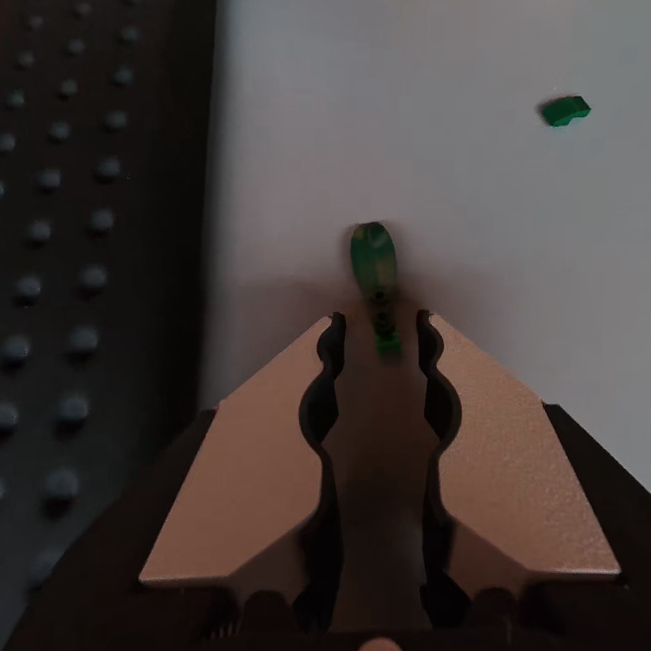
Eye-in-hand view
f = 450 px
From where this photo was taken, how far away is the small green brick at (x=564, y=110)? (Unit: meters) around 0.167 m
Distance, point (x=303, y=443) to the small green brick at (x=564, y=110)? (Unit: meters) around 0.165 m
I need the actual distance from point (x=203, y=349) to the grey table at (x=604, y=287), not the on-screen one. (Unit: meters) around 0.143 m
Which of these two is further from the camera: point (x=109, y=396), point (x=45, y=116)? point (x=45, y=116)
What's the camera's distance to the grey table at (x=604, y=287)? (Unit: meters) around 0.143 m
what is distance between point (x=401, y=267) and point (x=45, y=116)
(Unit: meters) around 0.148 m
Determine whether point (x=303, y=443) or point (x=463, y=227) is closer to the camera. point (x=303, y=443)
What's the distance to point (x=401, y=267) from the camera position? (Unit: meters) around 0.163 m
